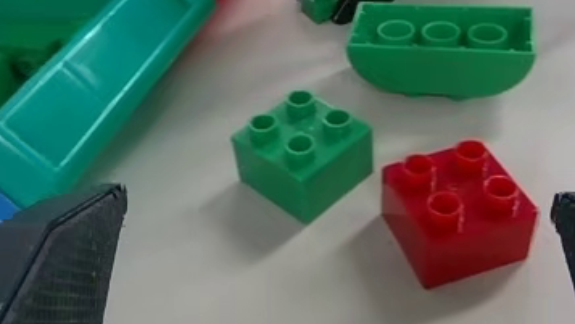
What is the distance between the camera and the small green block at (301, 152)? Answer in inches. 7.7 in
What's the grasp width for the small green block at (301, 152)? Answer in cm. 3.8 cm
